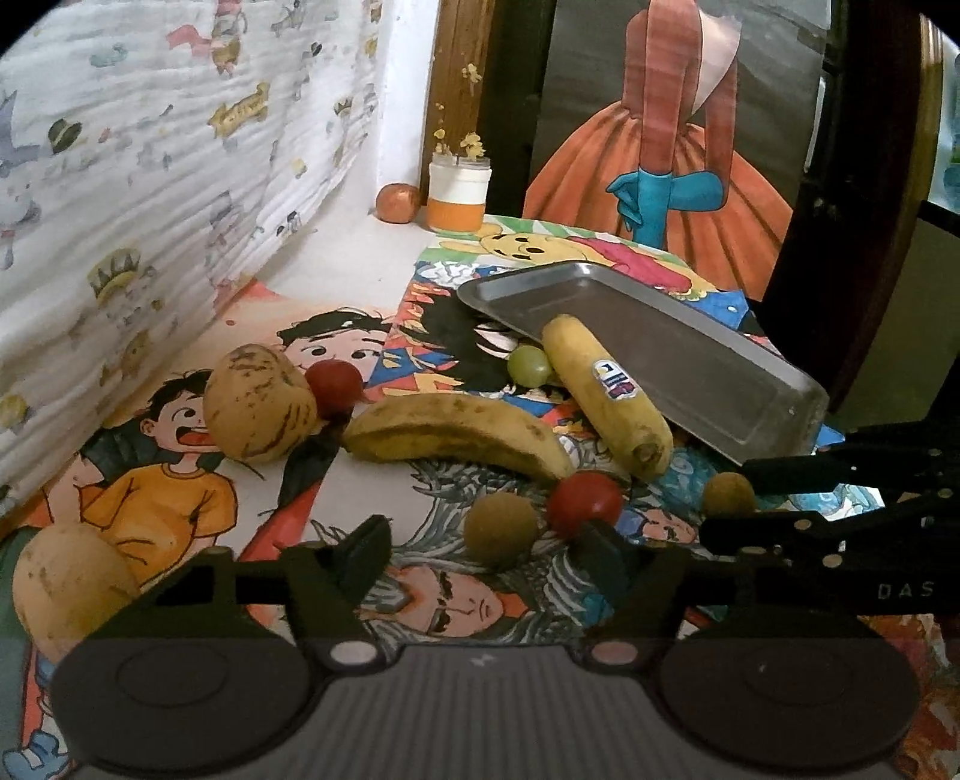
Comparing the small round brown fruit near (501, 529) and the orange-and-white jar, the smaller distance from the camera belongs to the small round brown fruit.
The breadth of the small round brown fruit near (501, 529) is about 28 mm.
